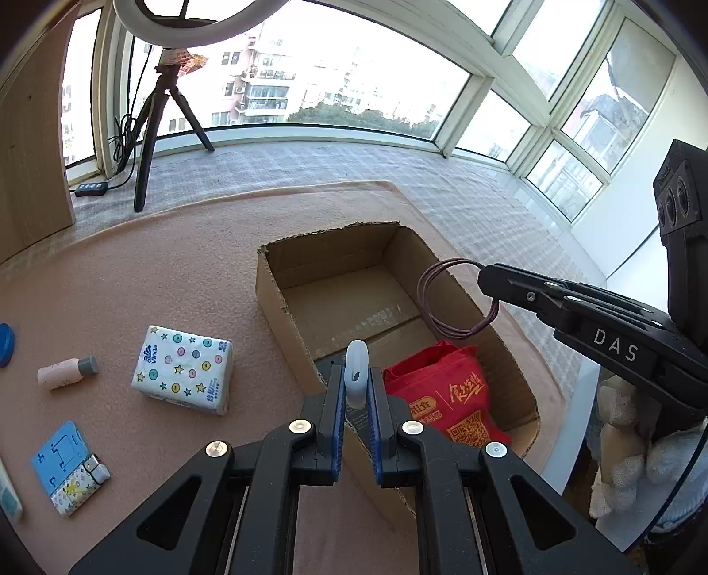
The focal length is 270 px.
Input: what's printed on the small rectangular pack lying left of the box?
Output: It has colourful smiley faces and stars on a white background.
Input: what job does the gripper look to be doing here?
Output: It seems to be putting loose items into an open cardboard box.
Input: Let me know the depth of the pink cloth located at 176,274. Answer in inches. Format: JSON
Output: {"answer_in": 9.2}
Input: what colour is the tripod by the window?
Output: The tripod is black.
